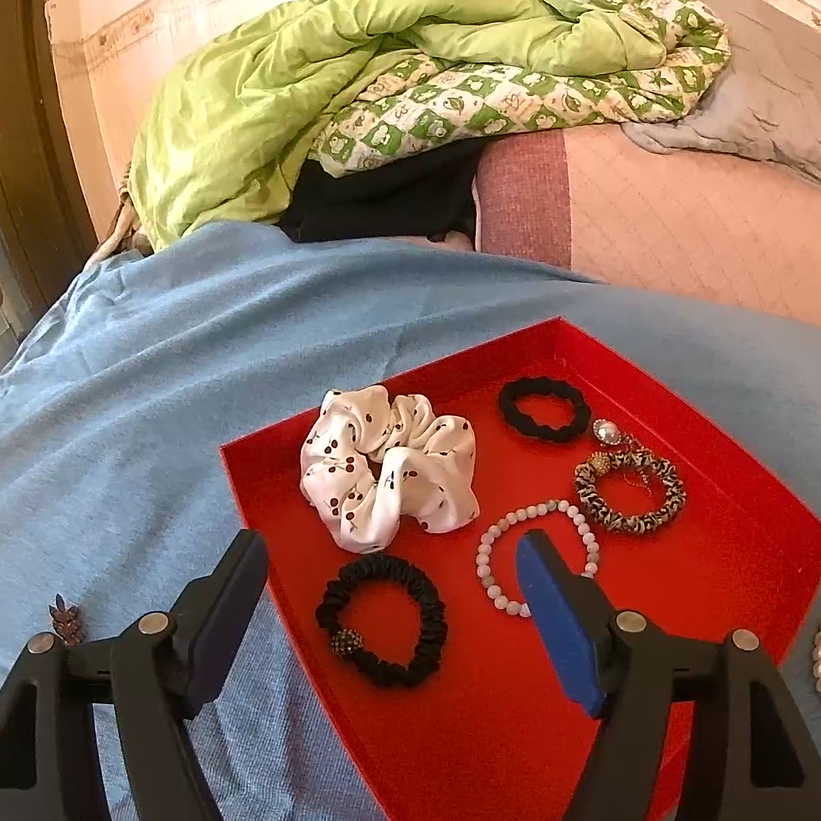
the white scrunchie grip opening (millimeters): 84
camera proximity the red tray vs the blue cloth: red tray
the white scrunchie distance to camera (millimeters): 186
